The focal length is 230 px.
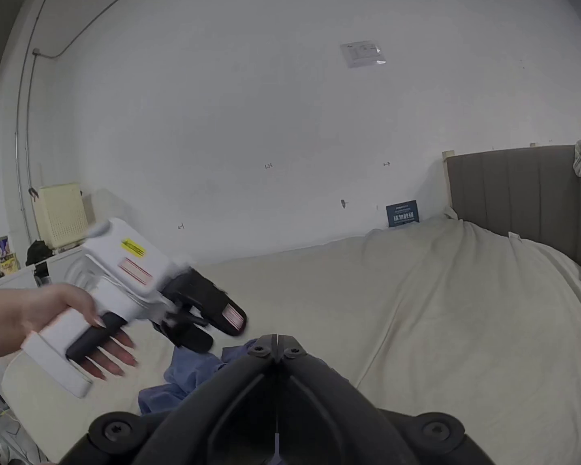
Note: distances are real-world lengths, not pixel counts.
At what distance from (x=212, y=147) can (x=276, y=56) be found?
645mm

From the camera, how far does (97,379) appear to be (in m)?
0.36

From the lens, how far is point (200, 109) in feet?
3.83

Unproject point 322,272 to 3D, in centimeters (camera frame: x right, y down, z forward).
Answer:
(11.1, 13.8, 78.5)

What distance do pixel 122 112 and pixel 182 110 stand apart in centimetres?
57.4

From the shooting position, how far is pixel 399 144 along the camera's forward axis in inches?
42.13

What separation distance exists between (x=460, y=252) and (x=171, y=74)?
1.77m

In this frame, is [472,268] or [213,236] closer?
[472,268]

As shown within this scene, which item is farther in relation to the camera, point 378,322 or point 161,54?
point 161,54

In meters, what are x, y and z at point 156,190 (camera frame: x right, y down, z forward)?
(-0.865, -0.276, 1.319)

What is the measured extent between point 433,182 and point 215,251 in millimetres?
1313

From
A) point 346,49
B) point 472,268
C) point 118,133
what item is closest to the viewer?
point 472,268

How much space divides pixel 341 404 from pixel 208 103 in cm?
144.5

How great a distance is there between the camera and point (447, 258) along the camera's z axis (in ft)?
1.93

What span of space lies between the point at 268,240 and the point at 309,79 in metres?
0.92

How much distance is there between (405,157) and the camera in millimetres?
1080

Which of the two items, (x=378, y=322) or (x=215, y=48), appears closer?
(x=378, y=322)

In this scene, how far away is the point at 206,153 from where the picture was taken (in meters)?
1.22

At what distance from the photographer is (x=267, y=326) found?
1.750 ft

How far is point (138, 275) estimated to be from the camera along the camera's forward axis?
20.7cm

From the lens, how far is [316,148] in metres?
1.14

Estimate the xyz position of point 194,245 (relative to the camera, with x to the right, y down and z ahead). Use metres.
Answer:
(-0.601, 0.078, 1.357)

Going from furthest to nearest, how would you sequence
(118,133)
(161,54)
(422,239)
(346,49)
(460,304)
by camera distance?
(118,133)
(161,54)
(346,49)
(422,239)
(460,304)
